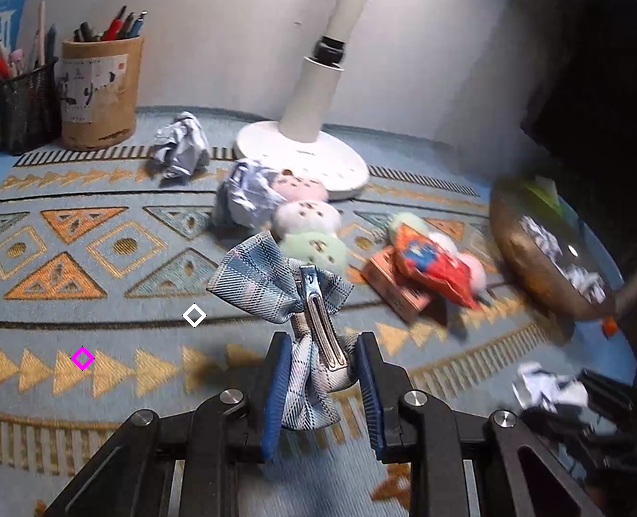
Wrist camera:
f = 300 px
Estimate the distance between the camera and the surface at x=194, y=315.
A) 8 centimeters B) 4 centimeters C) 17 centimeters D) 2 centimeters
C
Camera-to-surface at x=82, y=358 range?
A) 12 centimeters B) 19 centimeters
A
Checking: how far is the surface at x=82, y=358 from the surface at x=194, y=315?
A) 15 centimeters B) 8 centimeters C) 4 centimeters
B
